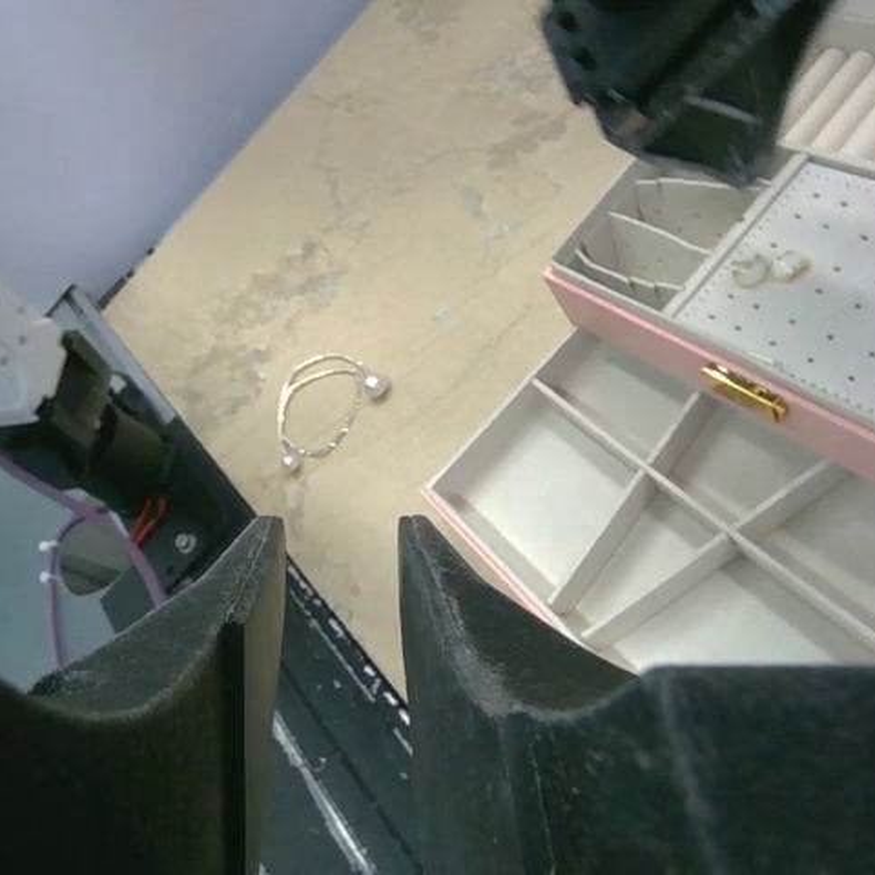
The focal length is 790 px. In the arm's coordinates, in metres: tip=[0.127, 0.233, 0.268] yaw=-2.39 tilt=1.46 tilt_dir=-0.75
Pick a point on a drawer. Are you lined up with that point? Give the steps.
Drawer: at (679, 536)
Going straight down, the gripper lands at: (663, 749)
Error right in the picture: about 0.026 m
Error up in the picture: about 0.092 m
Picture right, in the arm's axes = (cos(yaw), sin(yaw)) = (cos(-2.39), sin(-2.39)) = (-0.731, -0.683)
Picture up, in the arm's axes = (-sin(yaw), cos(yaw)) = (0.683, -0.731)
Move = error right * picture right + error up * picture up = 0.026 * (-0.731, -0.683) + 0.092 * (0.683, -0.731) = (0.044, -0.085) m
New position = tip + move = (0.127, 0.233) + (0.044, -0.085) = (0.171, 0.148) m
Distance to move = sqrt(0.044^2 + (-0.085)^2) = 0.096 m
Lined up (within 0.02 m)? 0.096 >= 0.02, so no
